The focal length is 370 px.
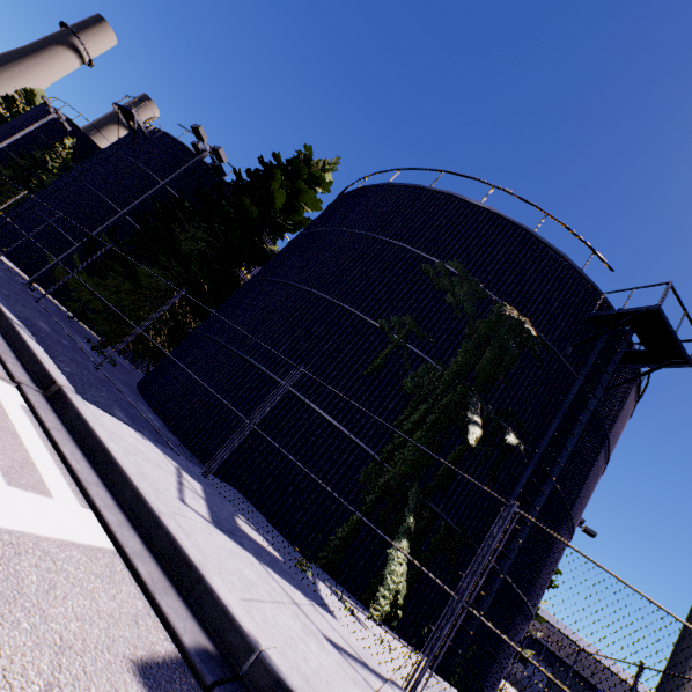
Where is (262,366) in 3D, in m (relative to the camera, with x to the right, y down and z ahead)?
(-2.49, 0.60, 10.94)

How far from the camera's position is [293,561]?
22.1 feet

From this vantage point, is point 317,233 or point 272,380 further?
point 317,233

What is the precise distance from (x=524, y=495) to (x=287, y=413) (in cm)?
682

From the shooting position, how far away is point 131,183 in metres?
22.6

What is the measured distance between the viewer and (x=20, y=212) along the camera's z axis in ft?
69.3

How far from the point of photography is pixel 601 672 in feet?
147

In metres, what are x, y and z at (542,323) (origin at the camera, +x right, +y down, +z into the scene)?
(6.15, -0.71, 11.75)

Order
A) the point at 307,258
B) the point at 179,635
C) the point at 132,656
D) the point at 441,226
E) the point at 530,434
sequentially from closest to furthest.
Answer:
the point at 132,656 → the point at 179,635 → the point at 530,434 → the point at 441,226 → the point at 307,258

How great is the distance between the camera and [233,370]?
437 inches

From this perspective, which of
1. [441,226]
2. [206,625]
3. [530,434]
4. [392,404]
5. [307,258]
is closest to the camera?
[206,625]

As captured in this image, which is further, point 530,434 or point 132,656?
point 530,434

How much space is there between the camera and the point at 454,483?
32.2 ft

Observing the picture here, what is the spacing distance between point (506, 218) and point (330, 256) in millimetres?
6188

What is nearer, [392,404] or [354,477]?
[354,477]

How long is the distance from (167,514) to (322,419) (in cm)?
622

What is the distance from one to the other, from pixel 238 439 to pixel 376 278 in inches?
270

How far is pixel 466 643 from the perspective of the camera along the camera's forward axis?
29.5 feet

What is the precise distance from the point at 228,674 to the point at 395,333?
29.7ft

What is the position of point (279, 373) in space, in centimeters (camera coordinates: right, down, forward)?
(-193, 79, 1066)

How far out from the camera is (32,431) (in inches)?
151

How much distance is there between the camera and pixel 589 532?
22.0 meters

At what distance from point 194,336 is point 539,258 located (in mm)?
12506
